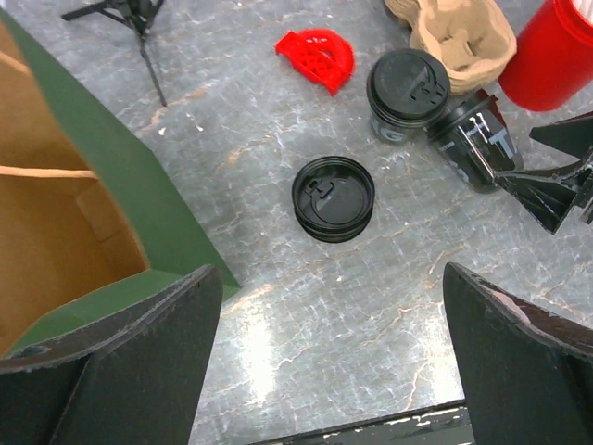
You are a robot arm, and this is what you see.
Depth estimate for the loose black lid near (334, 197), please. Answer in cm. Return JSON.
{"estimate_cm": 45.3}
Please report the distance between the lens and the spot at (383, 146). Answer in cm. Return JSON.
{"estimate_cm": 50.5}
Is the spot at (239, 36) or the spot at (560, 376) the nearer one? Return JSON.
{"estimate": "spot at (560, 376)"}
